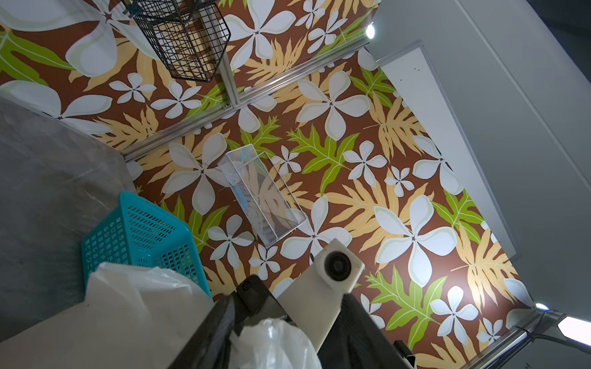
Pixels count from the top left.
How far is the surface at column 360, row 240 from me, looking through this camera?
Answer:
About 72.2 cm
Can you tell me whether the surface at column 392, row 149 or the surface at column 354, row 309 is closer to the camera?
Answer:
The surface at column 354, row 309
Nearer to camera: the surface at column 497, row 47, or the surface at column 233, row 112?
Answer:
The surface at column 233, row 112
